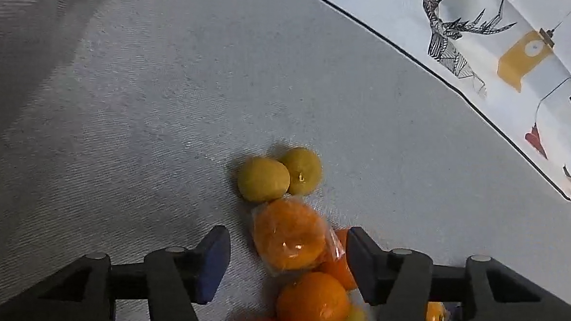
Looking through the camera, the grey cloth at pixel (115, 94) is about 18.3 centimeters away.
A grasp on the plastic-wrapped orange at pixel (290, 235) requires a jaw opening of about 4.1 centimeters.
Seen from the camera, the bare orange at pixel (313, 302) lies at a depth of 17.4 centimeters.
